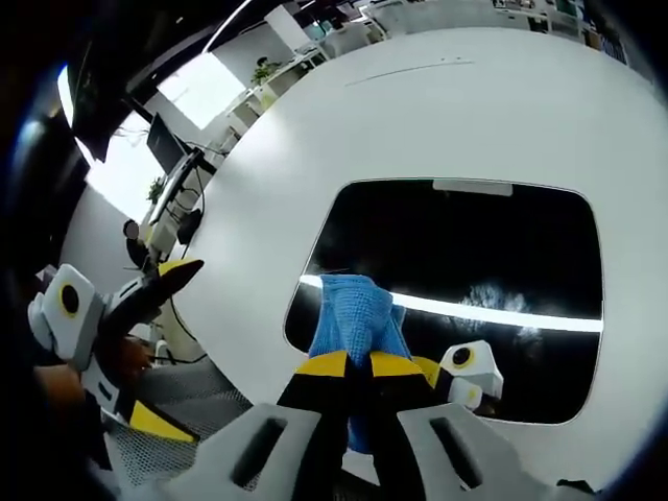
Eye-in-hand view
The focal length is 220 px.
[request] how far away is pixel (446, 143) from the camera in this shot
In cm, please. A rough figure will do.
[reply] Estimated at 18 cm.
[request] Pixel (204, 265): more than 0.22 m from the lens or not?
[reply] yes
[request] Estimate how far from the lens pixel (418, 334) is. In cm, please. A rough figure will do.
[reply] About 12 cm.
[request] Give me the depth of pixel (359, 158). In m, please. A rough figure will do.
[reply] It's 0.23 m away.
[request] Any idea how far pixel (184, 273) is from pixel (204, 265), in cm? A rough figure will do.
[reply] ~16 cm
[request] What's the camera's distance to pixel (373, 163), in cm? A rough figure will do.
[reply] 21 cm or so.
